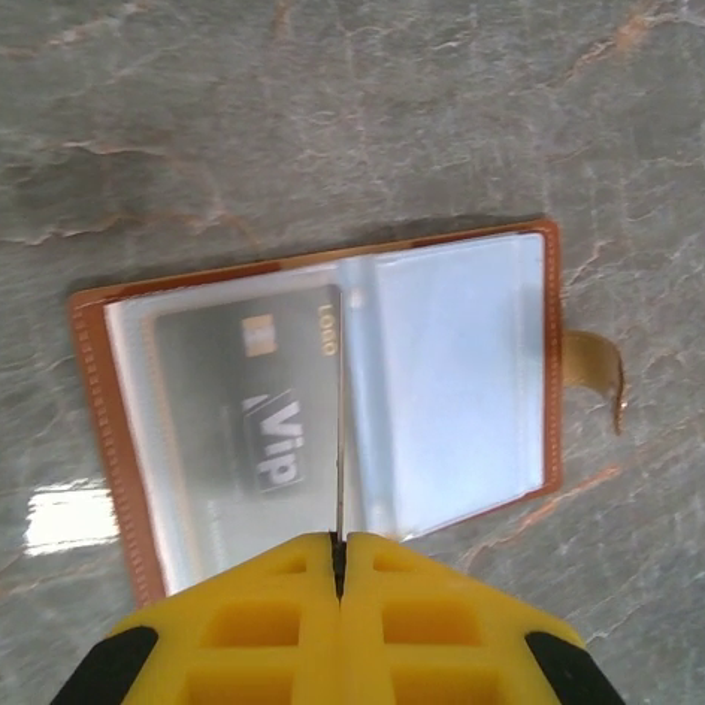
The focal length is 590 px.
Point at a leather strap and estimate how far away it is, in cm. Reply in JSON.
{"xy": [595, 369], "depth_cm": 21.0}
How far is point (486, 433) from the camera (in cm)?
20.3
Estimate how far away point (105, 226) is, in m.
0.153
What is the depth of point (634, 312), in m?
0.231
